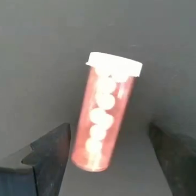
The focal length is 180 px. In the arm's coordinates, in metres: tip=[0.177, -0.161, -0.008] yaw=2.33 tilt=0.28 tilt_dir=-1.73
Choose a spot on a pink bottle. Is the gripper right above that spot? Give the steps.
Pink bottle: pixel (104, 114)
Going straight down, the gripper lands at: (110, 128)
Gap right in the picture ≈ -0.002 m
Gap up in the picture ≈ 0.013 m
Picture right, in the arm's axes = (cos(yaw), sin(yaw)) = (cos(2.33), sin(2.33)) = (-0.688, 0.725)
Picture up, in the arm's axes = (-sin(yaw), cos(yaw)) = (-0.725, -0.688)
Move = gap right * picture right + gap up * picture up = -0.002 * (-0.688, 0.725) + 0.013 * (-0.725, -0.688) = (-0.008, -0.010) m
New position = tip + move = (0.177, -0.161) + (-0.008, -0.010) = (0.169, -0.171) m
Distance to move = sqrt((-0.008)^2 + (-0.010)^2) = 0.013 m
Lined up (within 0.02 m)? 0.013 < 0.02, so yes
